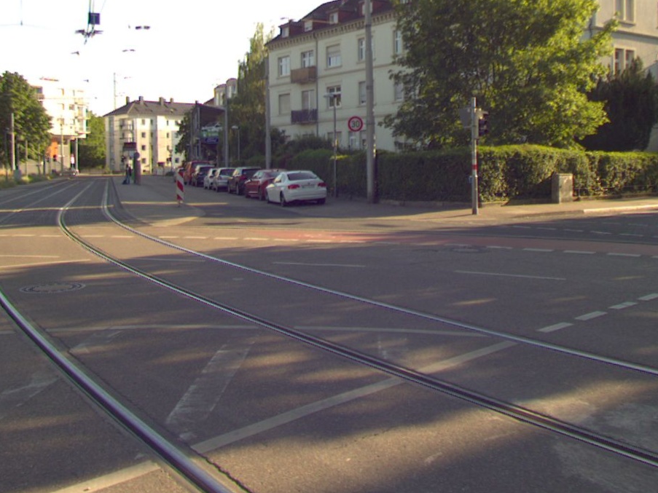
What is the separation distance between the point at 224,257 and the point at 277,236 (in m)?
3.82

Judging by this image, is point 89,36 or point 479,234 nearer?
point 479,234

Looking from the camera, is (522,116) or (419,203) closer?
(419,203)

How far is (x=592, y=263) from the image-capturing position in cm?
1124

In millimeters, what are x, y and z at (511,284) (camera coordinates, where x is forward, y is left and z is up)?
(9262, -2280, -445)

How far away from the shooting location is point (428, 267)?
10.9m

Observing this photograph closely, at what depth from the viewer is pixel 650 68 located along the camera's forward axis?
45.3 meters

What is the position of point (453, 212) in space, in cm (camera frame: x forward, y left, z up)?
(2388, -406, 110)

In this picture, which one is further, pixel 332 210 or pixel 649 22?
pixel 649 22

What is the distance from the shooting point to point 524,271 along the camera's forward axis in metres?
10.4

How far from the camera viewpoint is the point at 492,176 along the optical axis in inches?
964

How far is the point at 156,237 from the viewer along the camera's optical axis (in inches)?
626

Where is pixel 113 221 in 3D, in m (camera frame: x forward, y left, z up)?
(21.29, 6.38, 0.71)

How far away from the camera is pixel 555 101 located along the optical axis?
89.5 ft

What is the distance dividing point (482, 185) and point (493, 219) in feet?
8.54

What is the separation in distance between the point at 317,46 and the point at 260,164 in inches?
792

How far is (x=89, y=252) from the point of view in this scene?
13234 mm

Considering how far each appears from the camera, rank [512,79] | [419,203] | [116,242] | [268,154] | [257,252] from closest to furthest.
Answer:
[257,252], [116,242], [419,203], [512,79], [268,154]

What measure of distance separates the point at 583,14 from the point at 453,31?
5.37 m

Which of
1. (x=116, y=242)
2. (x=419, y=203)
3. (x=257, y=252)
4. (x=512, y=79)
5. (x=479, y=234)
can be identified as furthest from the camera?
(x=512, y=79)

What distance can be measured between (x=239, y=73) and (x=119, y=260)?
6468cm

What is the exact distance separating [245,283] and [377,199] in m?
19.0

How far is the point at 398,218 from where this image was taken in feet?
75.0
